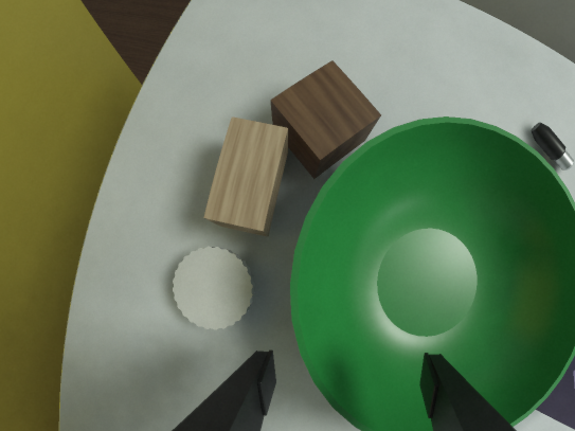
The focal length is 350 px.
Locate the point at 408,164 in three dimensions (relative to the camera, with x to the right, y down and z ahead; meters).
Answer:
(0.062, -0.027, 0.173)

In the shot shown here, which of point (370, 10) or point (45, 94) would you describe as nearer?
point (370, 10)

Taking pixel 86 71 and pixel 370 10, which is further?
pixel 86 71

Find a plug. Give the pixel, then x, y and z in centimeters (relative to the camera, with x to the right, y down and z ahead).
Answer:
[552, 145], at (18.1, -5.0, 19.0)

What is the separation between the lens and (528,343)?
0.16 meters

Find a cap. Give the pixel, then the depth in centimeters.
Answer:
(213, 287), 17.9 centimeters

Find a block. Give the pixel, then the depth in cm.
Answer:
(248,177), 16.2 cm

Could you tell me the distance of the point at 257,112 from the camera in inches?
8.11

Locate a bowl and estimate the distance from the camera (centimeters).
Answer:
(439,275), 18.8 centimeters

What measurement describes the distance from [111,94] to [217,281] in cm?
55.4

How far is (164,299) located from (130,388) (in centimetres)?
6.3

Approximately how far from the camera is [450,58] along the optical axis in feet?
0.69

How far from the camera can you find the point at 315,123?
16.4cm

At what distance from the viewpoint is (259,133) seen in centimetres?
16.4

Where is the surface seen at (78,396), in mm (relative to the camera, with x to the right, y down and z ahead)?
(-144, 116, 184)

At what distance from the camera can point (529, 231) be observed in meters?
0.17

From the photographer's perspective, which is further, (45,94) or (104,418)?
(45,94)

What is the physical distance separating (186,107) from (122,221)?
0.261ft

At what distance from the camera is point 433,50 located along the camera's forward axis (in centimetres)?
21.2

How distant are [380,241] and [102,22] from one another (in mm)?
1419

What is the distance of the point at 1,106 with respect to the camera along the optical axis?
330mm
